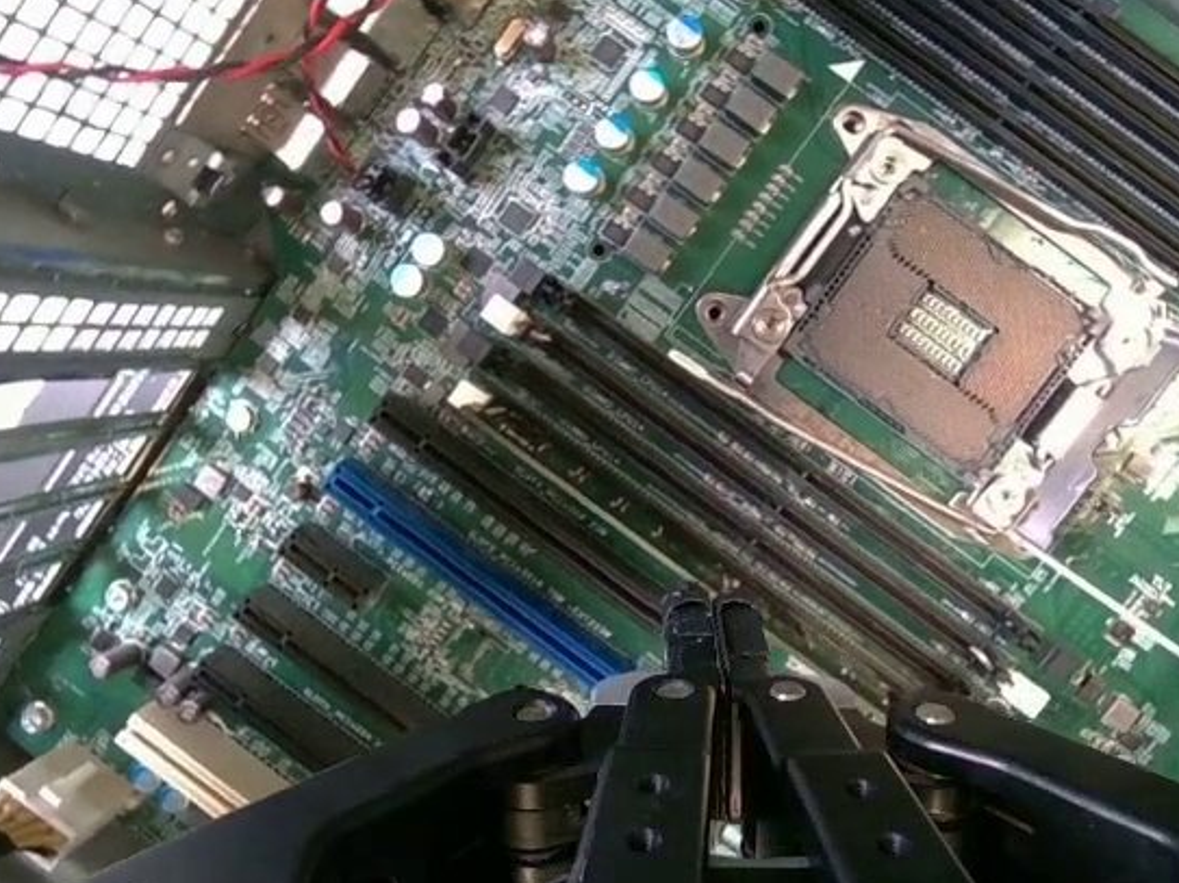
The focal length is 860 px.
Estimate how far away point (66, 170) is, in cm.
16.3
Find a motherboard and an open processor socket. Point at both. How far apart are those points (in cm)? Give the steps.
Motherboard: pixel (609, 244), depth ≈ 21.0 cm
Open processor socket: pixel (952, 320), depth ≈ 20.4 cm
Offset in the image plane ≈ 8.5 cm
Depth offset = 21.0 − 20.4 = 0.6 cm
Total distance = √(offset in the image plane² + depth offset²) = √(8.5² + 0.6²) = 8.5 cm
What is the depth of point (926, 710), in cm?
10.6
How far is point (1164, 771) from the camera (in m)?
0.206
